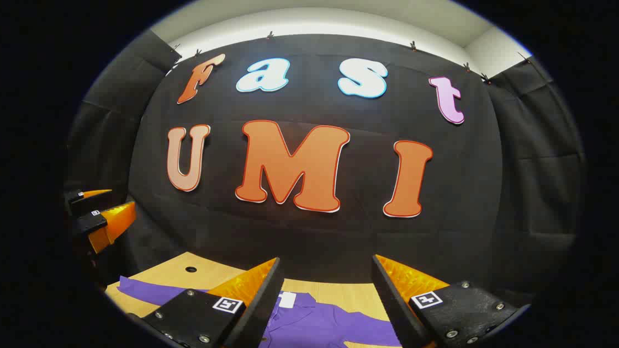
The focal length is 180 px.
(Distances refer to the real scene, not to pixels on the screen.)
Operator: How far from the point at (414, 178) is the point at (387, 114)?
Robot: Around 26.1 centimetres.
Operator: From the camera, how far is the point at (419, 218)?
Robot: Around 54.3 centimetres.
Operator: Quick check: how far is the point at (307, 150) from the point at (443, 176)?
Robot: Around 50.7 centimetres.
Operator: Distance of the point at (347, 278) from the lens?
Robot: Around 61.0 centimetres.
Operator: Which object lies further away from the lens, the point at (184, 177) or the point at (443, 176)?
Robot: The point at (184, 177).
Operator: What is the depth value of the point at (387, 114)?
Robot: Around 52.3 centimetres.
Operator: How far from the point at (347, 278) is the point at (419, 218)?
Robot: Around 40.5 centimetres.
